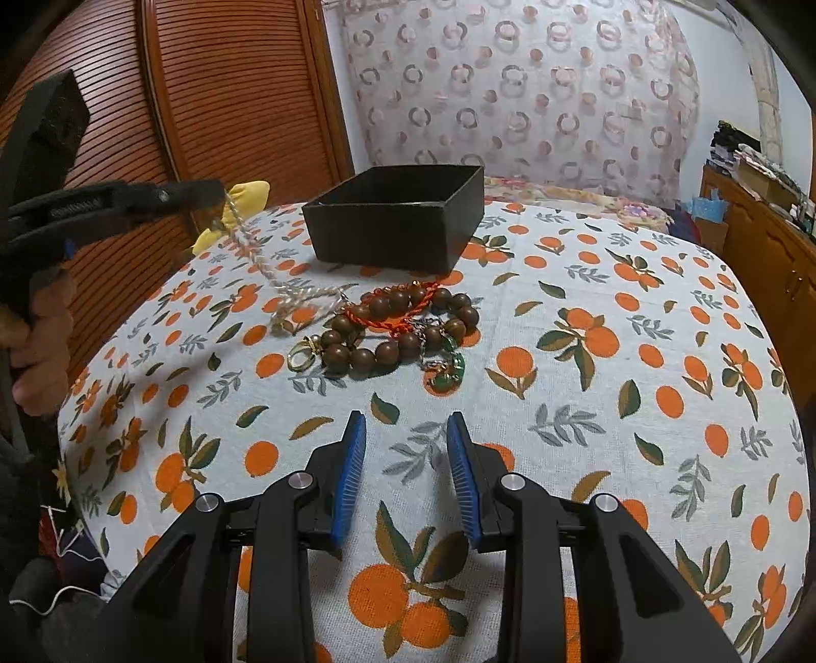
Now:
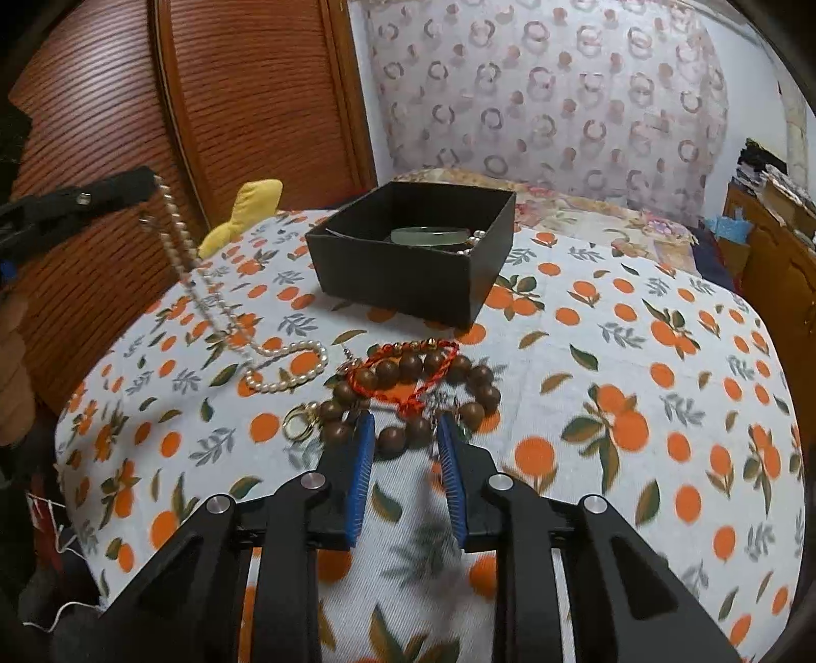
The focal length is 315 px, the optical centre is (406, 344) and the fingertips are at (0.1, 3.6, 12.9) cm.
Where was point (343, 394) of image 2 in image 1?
[341, 325]
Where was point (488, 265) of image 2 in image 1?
[463, 228]
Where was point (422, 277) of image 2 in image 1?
[404, 230]
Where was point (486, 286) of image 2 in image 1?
[461, 243]
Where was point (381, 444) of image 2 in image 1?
[377, 357]
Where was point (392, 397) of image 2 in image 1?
[384, 324]
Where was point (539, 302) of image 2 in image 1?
[509, 252]
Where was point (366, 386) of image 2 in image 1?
[362, 317]
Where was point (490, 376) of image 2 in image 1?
[469, 302]
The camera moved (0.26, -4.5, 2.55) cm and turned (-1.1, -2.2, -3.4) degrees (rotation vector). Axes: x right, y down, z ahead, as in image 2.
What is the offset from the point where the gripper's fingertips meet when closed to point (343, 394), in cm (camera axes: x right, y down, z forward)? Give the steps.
In image 1: (341, 325)
Lens distortion: small
Corrected for the turn = (341, 325) rotated by (1.1, 2.2, 3.4) degrees = (355, 316)
Shift in y = 316 - 394 = -78 px
Pixels from centre = 316 - 344 = -28 px
Depth = (focal length × move down - pixels from centre × move ahead) / shift = (315 × (-4.5) - (-28) × 2.55) / (-78) = (-1417.5 - (-71.4)) / (-78) = -1346.1 / (-78) = 17.3 cm
Right of the camera = (x - centre x) × depth / focal length = (343 - 406) × 17.3 / 315 = -3.5 cm
Down from the camera = (y - centre y) × depth / focal length = (394 - 344) × 17.3 / 315 = 2.7 cm
From the fingertips = (right, down, depth) - fingertips = (-3.5, 2.7, 17.3) - (0.1, 3.6, 12.9) = (-3.6, -0.9, 4.4) cm
Between the fingers? no
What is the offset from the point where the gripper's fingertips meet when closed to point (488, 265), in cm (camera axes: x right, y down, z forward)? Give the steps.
In image 1: (463, 228)
Lens distortion: too large to triangulate
Depth ≈ 20.6 cm
Right of the camera ≈ 5.7 cm
Down from the camera ≈ -5.4 cm
From the fingertips = (right, down, depth) - fingertips = (5.7, -5.4, 20.6) - (0.1, 3.6, 12.9) = (5.6, -9.0, 7.7) cm
Between the fingers? no
